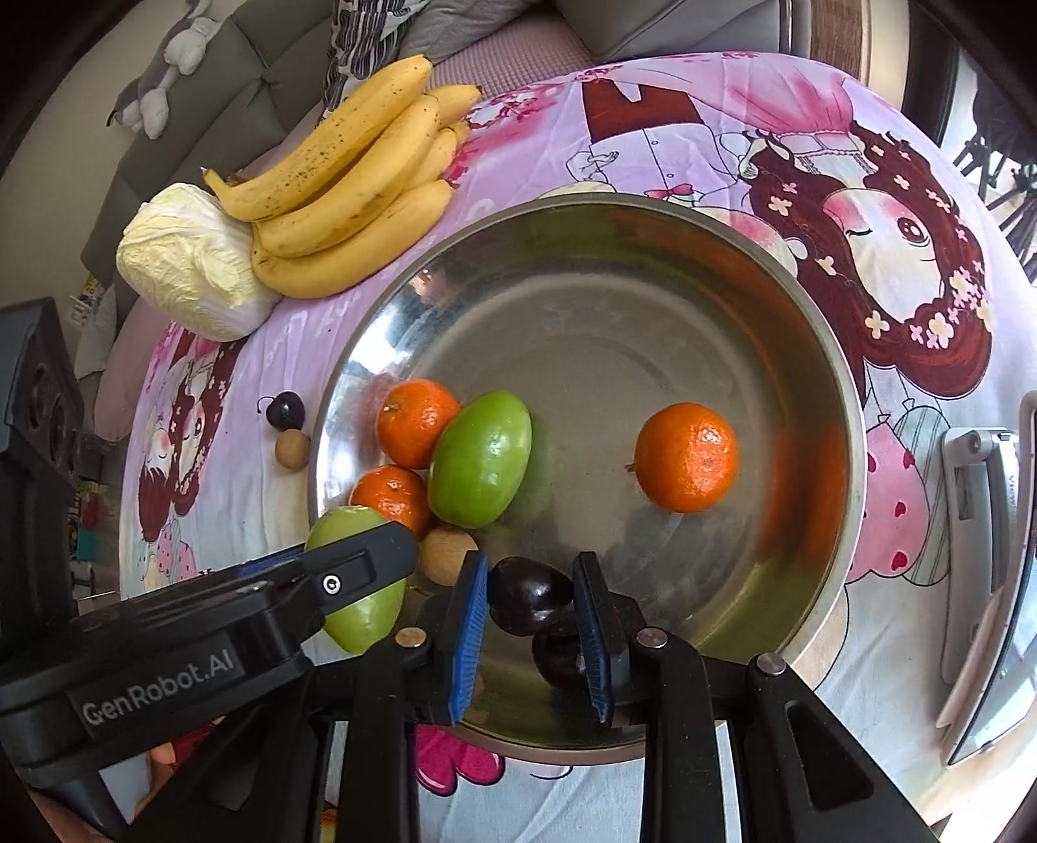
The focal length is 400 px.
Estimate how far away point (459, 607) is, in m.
0.093
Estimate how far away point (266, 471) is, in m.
0.247
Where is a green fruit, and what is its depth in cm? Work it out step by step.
Position in the image: (480, 454)
Edge pixels: (459, 525), (502, 390)
Size in the image = sqrt((502 - 459)^2 + (525 - 390)^2) = 142 px
True size ≈ 5.6 cm
Distance from the camera = focal length * true size / size in the image = 400 * 5.6 / 142 = 15.8 cm
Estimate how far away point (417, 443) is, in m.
0.165
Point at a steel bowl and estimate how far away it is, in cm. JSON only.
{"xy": [606, 308], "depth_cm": 17.4}
